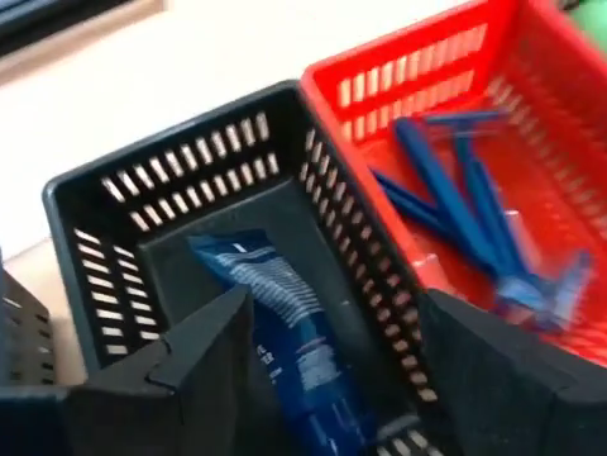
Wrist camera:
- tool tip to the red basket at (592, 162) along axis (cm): 8.2
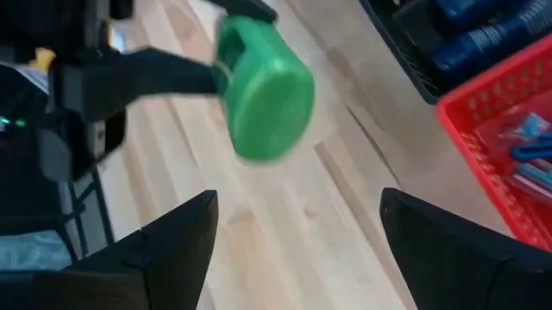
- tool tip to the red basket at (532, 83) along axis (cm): 8.6
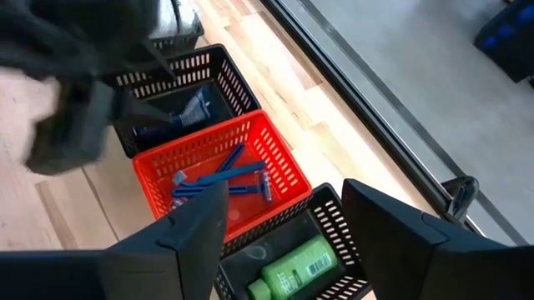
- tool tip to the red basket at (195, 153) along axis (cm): 19.4
